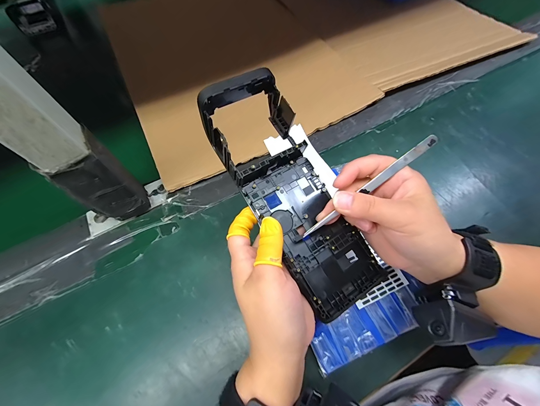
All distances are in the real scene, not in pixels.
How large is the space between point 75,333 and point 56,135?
8.56 inches

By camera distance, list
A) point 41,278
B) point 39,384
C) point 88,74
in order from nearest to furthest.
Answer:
point 39,384, point 41,278, point 88,74

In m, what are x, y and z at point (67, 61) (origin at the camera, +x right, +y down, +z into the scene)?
(-0.557, -0.388, 0.645)

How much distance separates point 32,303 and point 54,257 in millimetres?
54

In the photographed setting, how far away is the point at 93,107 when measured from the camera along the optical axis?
0.706m

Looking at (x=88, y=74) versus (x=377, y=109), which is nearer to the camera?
(x=377, y=109)

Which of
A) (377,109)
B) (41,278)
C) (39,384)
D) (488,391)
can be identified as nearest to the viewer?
(488,391)

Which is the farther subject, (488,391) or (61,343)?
(61,343)

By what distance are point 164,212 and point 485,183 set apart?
17.80 inches

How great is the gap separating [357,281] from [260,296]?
3.94 inches

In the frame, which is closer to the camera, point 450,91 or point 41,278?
point 41,278

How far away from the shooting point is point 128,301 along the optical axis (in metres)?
0.275

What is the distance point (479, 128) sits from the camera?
378 millimetres

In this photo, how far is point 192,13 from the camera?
72.2 cm

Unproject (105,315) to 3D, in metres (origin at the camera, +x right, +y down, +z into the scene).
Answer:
(-0.189, 0.129, 0.269)

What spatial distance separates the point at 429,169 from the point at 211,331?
366 mm

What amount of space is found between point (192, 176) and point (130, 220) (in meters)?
0.101

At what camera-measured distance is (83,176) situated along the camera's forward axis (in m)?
0.226

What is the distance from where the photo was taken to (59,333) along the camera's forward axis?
0.860 ft

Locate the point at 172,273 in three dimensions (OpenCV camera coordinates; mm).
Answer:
(-118, 86, 285)

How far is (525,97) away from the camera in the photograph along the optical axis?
440 millimetres

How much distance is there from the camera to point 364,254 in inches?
8.59

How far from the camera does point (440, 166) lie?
350 mm
